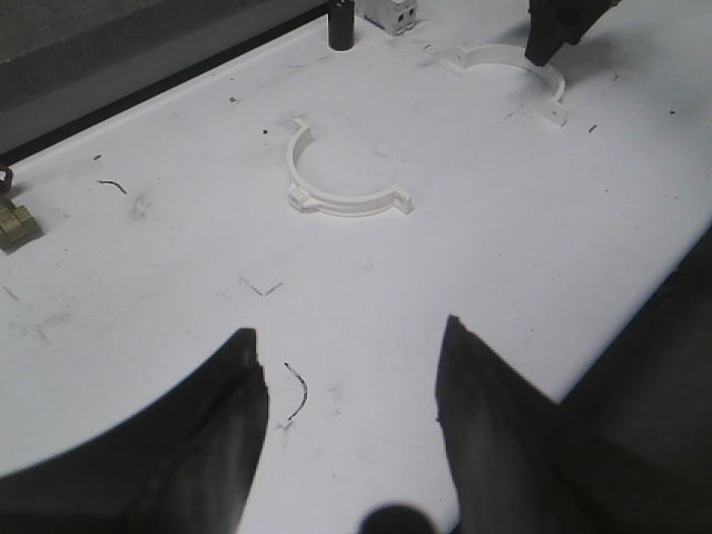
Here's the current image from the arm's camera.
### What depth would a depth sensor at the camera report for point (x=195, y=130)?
0.551 metres

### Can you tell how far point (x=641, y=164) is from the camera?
0.526 metres

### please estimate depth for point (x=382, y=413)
0.373 metres

